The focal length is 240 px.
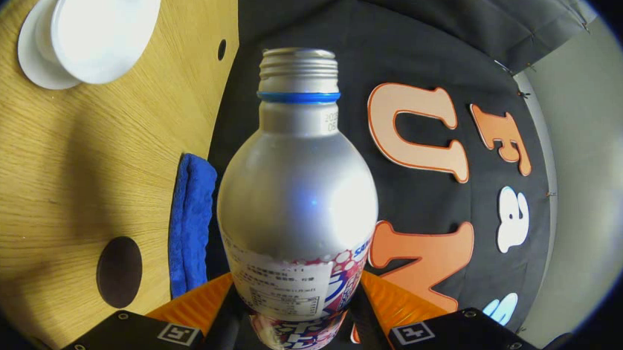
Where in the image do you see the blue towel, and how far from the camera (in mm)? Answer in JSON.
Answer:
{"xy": [188, 227], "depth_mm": 336}

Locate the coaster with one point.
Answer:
(119, 270)

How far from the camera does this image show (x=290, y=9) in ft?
1.586

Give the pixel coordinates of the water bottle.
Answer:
(297, 204)

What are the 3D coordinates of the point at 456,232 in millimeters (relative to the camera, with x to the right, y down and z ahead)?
(351, 159, 488)

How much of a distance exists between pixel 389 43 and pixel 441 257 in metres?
0.643

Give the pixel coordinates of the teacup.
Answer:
[102, 19]

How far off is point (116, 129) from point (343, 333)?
56.3 centimetres

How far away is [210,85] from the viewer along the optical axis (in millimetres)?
407

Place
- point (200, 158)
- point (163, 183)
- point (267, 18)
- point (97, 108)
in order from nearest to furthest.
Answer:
1. point (97, 108)
2. point (163, 183)
3. point (200, 158)
4. point (267, 18)

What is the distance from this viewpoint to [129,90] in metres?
0.169

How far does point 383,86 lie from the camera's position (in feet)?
1.746

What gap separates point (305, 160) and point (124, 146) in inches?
8.41

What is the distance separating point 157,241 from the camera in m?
0.269

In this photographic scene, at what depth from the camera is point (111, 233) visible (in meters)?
0.165

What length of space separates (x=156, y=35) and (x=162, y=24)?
0.066ft

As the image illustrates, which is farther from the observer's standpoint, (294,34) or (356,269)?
(294,34)

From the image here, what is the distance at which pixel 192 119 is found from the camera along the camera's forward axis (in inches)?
14.19

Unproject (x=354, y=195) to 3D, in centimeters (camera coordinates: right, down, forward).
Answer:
(1.5, 0.8, 7.9)

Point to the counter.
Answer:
[39,175]

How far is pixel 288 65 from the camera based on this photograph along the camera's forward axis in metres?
0.070
